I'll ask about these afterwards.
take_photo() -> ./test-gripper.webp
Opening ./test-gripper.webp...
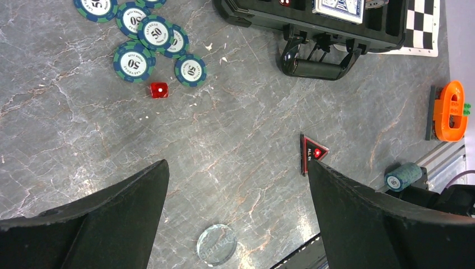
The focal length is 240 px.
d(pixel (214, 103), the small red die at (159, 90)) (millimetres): 75
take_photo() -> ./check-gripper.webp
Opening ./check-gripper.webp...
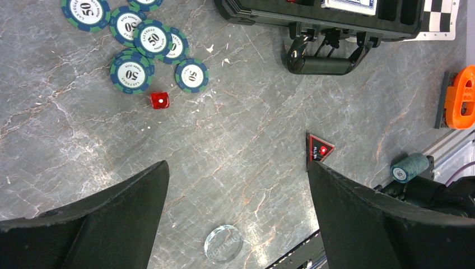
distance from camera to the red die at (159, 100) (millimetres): 262
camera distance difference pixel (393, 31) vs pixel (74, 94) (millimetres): 112
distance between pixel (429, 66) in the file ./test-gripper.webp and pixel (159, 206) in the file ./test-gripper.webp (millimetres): 664
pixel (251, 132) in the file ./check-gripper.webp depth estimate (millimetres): 340
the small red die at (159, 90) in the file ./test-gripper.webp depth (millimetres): 272
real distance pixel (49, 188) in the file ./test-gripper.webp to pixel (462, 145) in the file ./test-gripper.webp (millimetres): 909
